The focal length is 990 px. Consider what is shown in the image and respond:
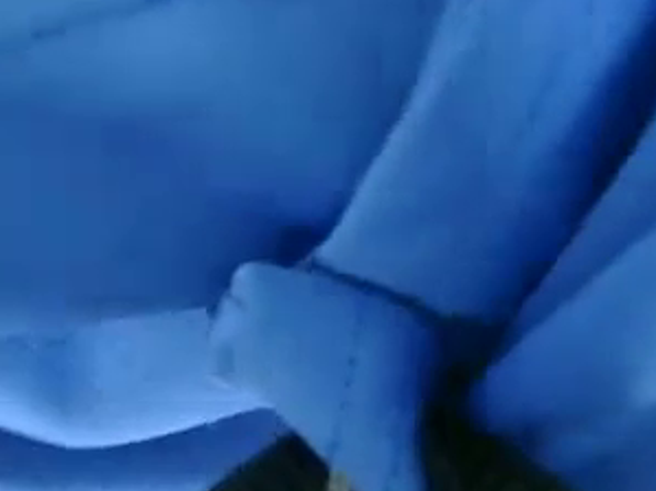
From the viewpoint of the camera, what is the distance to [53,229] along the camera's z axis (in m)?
0.128

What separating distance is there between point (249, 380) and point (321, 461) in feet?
0.043

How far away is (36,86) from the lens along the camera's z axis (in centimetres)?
11.9

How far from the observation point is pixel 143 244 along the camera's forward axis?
132 mm

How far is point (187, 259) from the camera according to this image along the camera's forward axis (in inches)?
5.23

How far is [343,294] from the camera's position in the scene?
0.123 meters

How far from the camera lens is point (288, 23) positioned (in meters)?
0.118

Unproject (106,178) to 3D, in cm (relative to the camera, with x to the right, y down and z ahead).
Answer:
(-2.7, -0.8, 12.8)

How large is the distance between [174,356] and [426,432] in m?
0.036

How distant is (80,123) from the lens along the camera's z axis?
0.405 feet

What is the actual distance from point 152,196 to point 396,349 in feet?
0.121

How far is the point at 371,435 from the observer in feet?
0.389

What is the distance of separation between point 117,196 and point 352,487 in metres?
0.047

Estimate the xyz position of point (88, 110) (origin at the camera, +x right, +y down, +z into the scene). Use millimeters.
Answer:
(-28, -16, 123)

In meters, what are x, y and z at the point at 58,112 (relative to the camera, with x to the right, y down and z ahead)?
(-0.031, -0.016, 0.122)

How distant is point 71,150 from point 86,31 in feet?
0.054

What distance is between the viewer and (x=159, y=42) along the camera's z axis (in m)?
0.118
